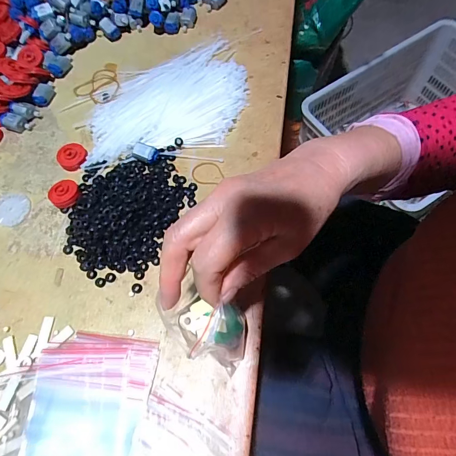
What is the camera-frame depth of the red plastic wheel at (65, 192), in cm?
39.1
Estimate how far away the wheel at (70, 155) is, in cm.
41.2
